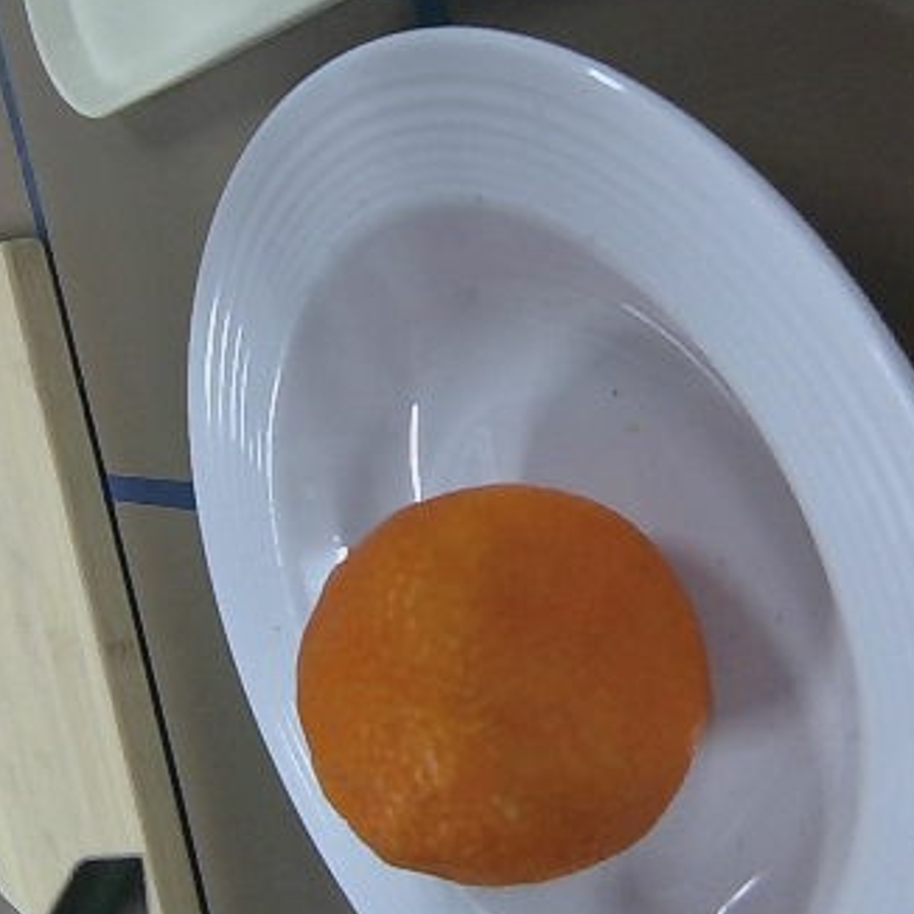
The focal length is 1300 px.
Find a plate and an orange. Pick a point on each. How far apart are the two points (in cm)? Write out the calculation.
Plate: pixel (483, 267), depth ≈ 24.9 cm
Orange: pixel (503, 654), depth ≈ 20.9 cm
Difference in the image plane ≈ 6.6 cm
Depth difference = 24.9 - 20.9 = 4.0 cm
Straight-line distance = √(difference in the image plane² + depth difference²) = √(6.6² + 4.0²) = 7.7 cm
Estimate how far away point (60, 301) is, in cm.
47.0
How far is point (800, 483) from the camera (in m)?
0.185
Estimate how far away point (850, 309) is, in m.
0.167
